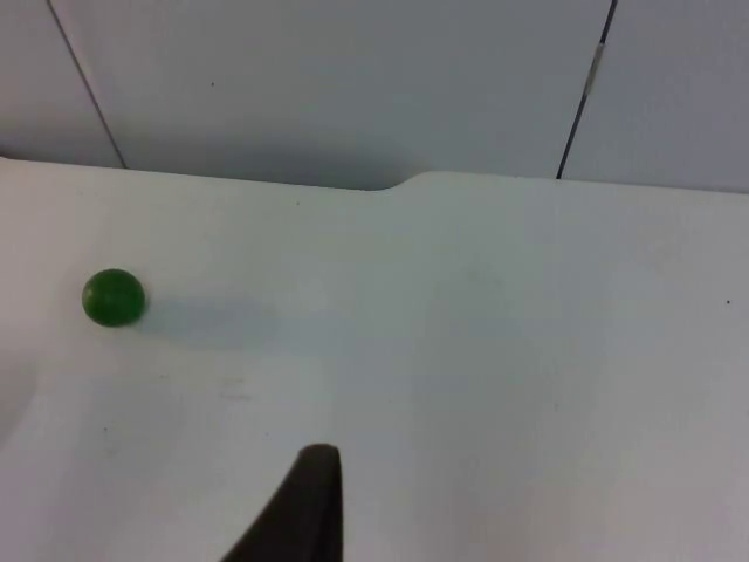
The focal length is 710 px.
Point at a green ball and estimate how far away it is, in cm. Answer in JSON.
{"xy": [112, 297], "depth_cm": 51.9}
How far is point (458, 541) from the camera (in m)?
0.459
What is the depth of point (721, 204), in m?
0.607
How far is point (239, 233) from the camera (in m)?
0.602
